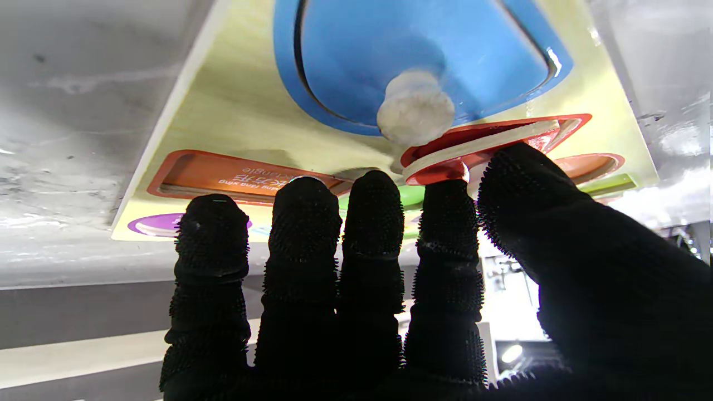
depth of the board located at (239,123)
Answer in centimetres. Return JSON.
Answer: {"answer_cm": 6.4}
